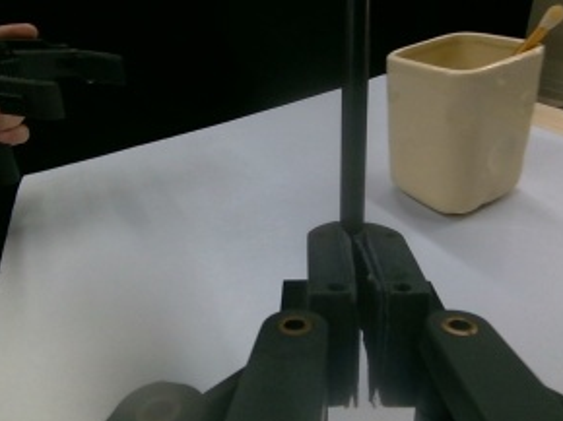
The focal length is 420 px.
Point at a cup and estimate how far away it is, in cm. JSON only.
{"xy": [461, 82], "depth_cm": 25.2}
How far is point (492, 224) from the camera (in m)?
0.305
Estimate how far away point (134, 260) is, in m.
0.323
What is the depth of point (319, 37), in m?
0.802
